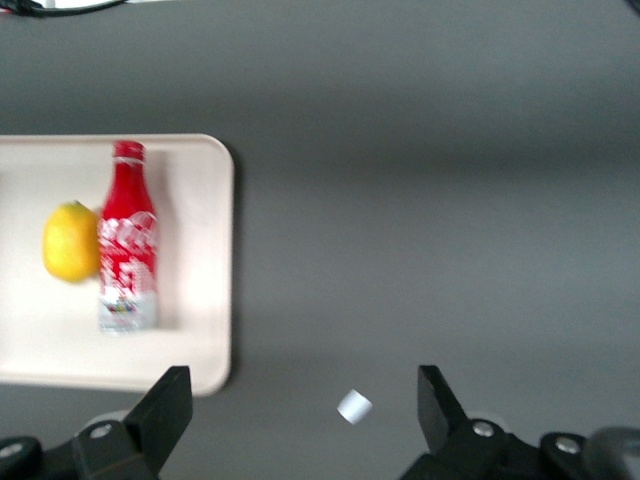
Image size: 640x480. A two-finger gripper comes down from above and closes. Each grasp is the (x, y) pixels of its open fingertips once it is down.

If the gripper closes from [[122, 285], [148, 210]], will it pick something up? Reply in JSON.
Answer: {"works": false, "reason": "too_narrow"}

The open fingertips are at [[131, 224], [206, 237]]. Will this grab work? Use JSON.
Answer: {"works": false, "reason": "finger_hits_object"}

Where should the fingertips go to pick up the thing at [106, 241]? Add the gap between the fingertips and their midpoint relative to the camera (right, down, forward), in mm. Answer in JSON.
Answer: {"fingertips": [[98, 249], [174, 246]], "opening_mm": 81, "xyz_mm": [-192, 8, 392]}

